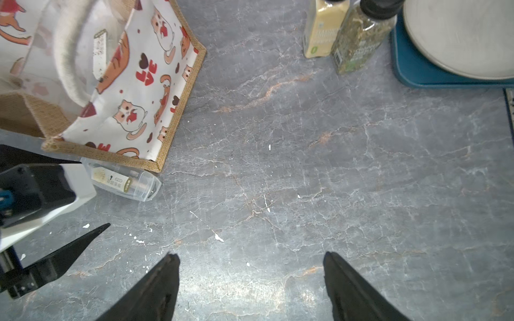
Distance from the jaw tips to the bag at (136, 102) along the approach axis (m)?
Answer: Estimated 0.152 m.
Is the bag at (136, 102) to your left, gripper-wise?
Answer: Yes
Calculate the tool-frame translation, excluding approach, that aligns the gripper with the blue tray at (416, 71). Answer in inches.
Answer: It's 9.7 in right and 3.1 in up.
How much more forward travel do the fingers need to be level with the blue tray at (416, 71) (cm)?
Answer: About 23.7 cm along the axis.
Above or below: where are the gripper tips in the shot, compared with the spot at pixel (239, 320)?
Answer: In the shot, the gripper tips are above the spot at pixel (239, 320).
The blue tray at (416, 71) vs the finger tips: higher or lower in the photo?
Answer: The blue tray at (416, 71) is higher in the photo.
